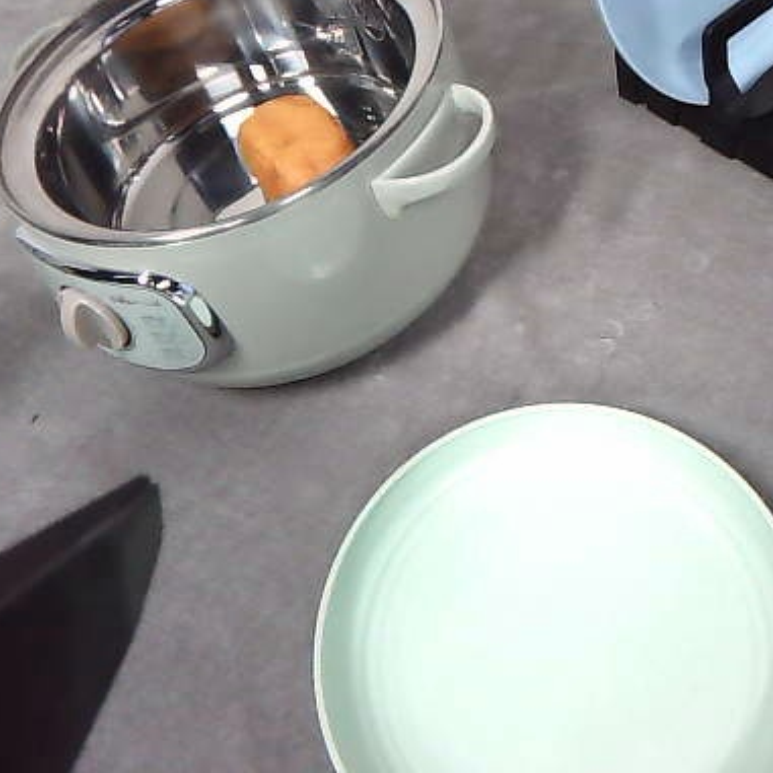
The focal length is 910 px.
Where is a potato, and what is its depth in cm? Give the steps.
Position in the image: (295, 145)
Endpoints: (248, 169), (330, 114)
Size in pixels = √((330 − 248)² + (169 − 114)²) = 99 px
Physical size ≈ 5.3 cm
Depth = focal length × physical size ÷ size in pixels = 910 × 5.3 ÷ 99 = 48.7 cm
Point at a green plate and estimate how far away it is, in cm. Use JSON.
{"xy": [567, 601], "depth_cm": 38.9}
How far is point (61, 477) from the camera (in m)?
0.492
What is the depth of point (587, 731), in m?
0.357
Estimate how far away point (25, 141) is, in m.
0.471
